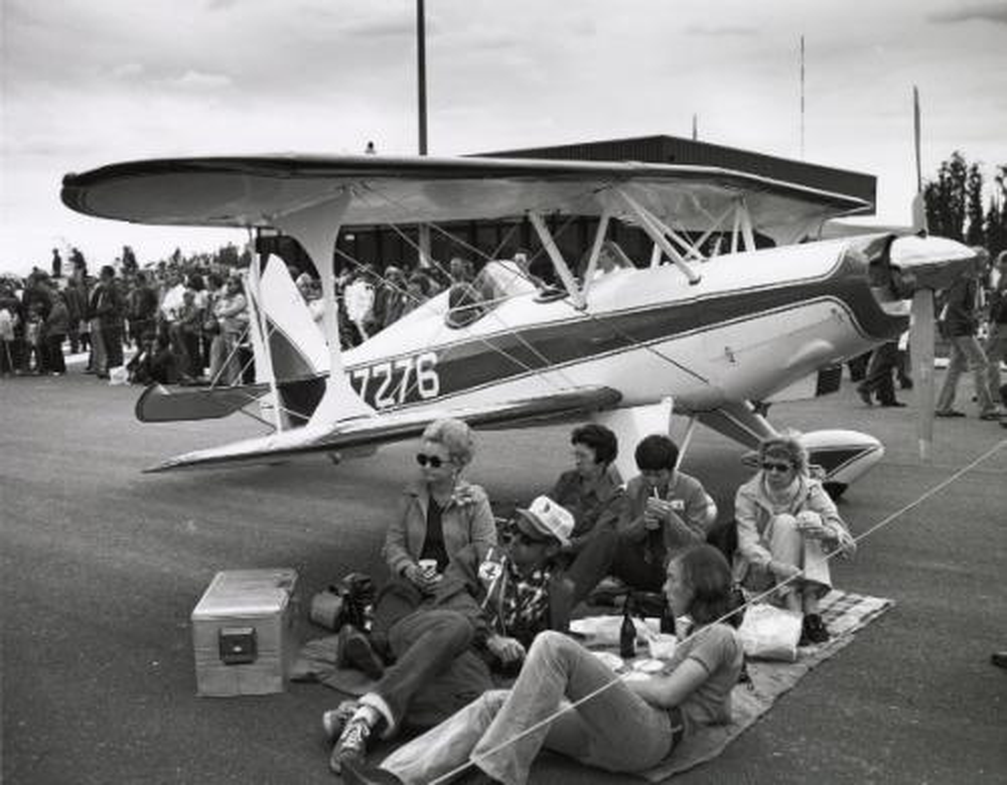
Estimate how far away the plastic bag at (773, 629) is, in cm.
460.5
